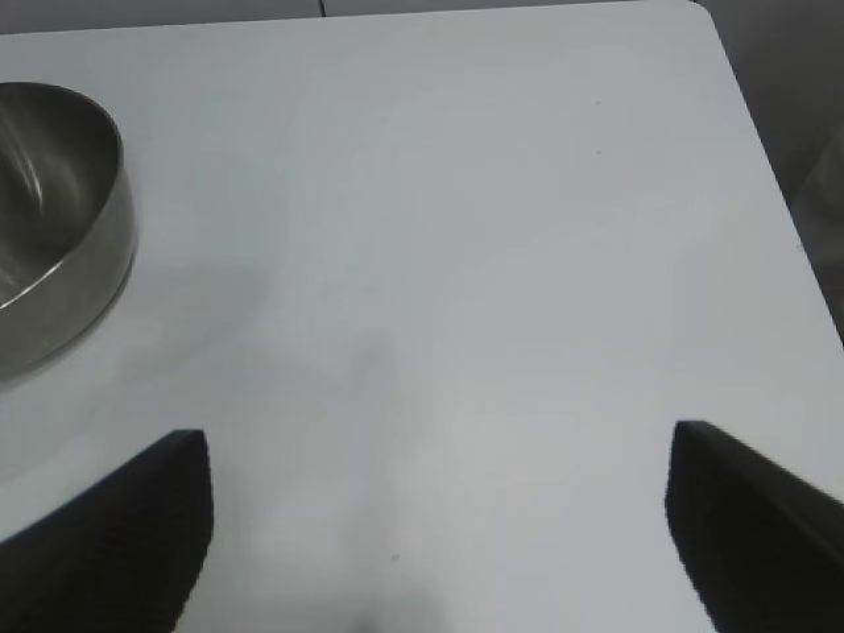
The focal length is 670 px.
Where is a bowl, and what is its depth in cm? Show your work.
Position in the image: (66, 203)
Edge pixels: (67, 90), (67, 343)
Apparent size = 343 - 90 = 253 px
Real size ~ 15.5 cm
Depth = focal length * real size / apparent size = 670 * 15.5 / 253 = 41.0 cm
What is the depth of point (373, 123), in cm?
51.3
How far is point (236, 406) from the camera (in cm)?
36.3
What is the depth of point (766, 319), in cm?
38.6
